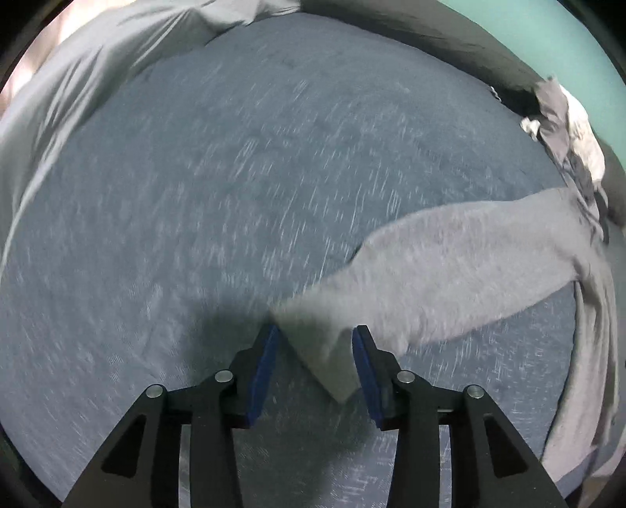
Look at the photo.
> is point 381,103 further away than 0.2 m from cam
yes
> Which of point 397,94 or point 392,304 is the shorter distance from the camera?
point 392,304
> How far is point 381,103 from point 392,304, in m?
0.263 m
> Checking: how far is point 312,329 from my camera right now, in m?
0.149 m
> What's the camera depth reading for point 308,400, in m?
0.135 m
> Say the depth of point 503,156. Report lengths in m.
0.289 m
